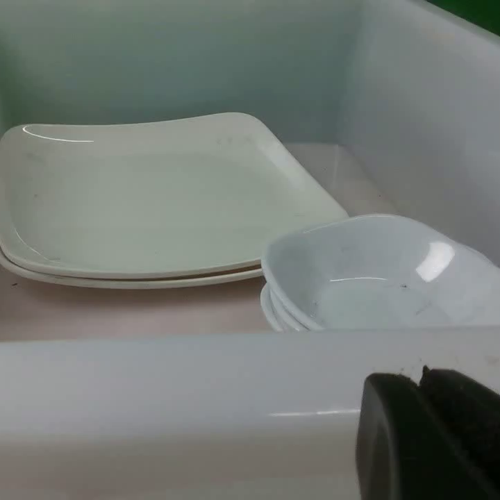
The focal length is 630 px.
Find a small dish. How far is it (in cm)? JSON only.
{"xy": [367, 271], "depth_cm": 37.0}
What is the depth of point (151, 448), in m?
0.14
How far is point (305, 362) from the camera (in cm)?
14.6
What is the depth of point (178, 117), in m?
0.58
